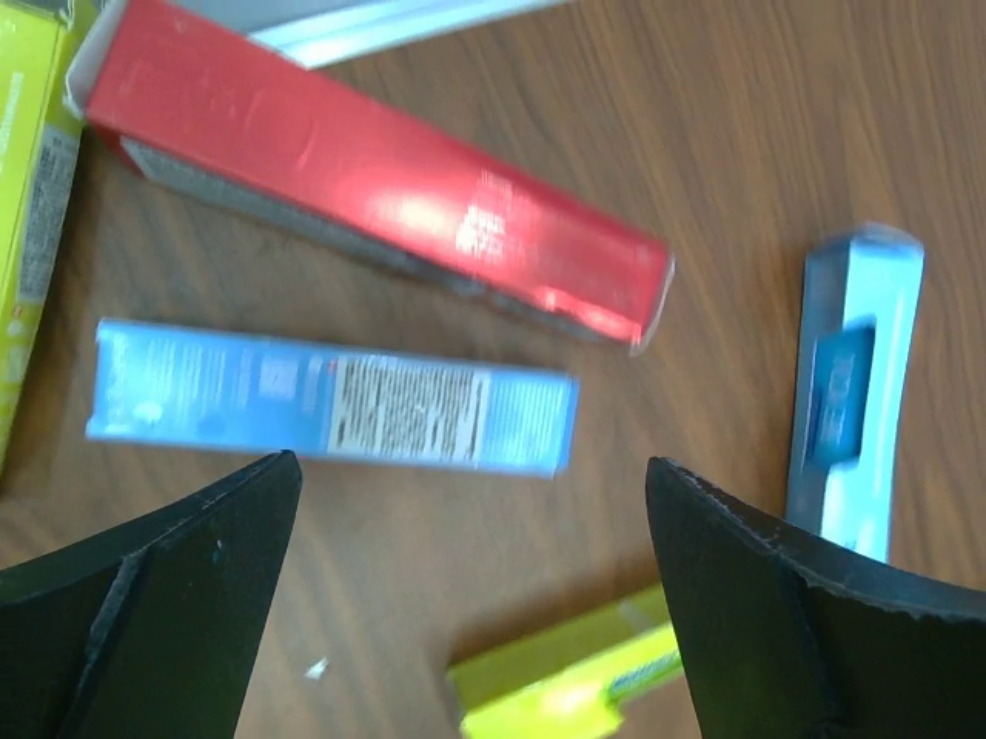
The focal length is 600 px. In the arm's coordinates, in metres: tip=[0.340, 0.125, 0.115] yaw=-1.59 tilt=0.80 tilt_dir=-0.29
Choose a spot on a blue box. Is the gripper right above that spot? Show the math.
Blue box: at (196, 388)
Where the gripper would land: (426, 429)
Offset right in the picture: about -0.074 m
Offset up in the picture: about 0.016 m
Picture right, in the arm's axes = (cos(yaw), sin(yaw)) = (cos(-1.59), sin(-1.59)) = (-0.019, -1.000)
Picture up, in the arm's axes = (-sin(yaw), cos(yaw)) = (1.000, -0.019)
Move = offset right * picture right + offset up * picture up = -0.074 * (-0.019, -1.000) + 0.016 * (1.000, -0.019) = (0.017, 0.074) m
Goal = tip + move = (0.340, 0.125) + (0.017, 0.074) = (0.357, 0.199) m
Length of the move = sqrt(0.017^2 + 0.074^2) = 0.076 m
Lined up (within 0.02 m)? 0.076 >= 0.02, so no
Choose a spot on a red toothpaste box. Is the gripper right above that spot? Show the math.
Red toothpaste box: at (227, 123)
Where the gripper would land: (426, 429)
Offset right in the picture: about -0.061 m
Offset up in the picture: about 0.096 m
Picture right, in the arm's axes = (cos(yaw), sin(yaw)) = (cos(-1.59), sin(-1.59)) = (-0.019, -1.000)
Picture up, in the arm's axes = (-sin(yaw), cos(yaw)) = (1.000, -0.019)
Move = offset right * picture right + offset up * picture up = -0.061 * (-0.019, -1.000) + 0.096 * (1.000, -0.019) = (0.097, 0.059) m
Goal = tip + move = (0.340, 0.125) + (0.097, 0.059) = (0.437, 0.184) m
Length of the move = sqrt(0.097^2 + 0.059^2) = 0.114 m
Lined up (within 0.02 m)? 0.114 >= 0.02, so no
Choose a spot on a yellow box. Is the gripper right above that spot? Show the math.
Yellow box: at (42, 31)
Where the gripper would land: (426, 429)
Offset right in the picture: about -0.112 m
Offset up in the picture: about 0.122 m
Picture right, in the arm's axes = (cos(yaw), sin(yaw)) = (cos(-1.59), sin(-1.59)) = (-0.019, -1.000)
Picture up, in the arm's axes = (-sin(yaw), cos(yaw)) = (1.000, -0.019)
Move = offset right * picture right + offset up * picture up = -0.112 * (-0.019, -1.000) + 0.122 * (1.000, -0.019) = (0.124, 0.110) m
Goal = tip + move = (0.340, 0.125) + (0.124, 0.110) = (0.464, 0.235) m
Length of the move = sqrt(0.124^2 + 0.110^2) = 0.166 m
Lined up (within 0.02 m)? 0.166 >= 0.02, so no
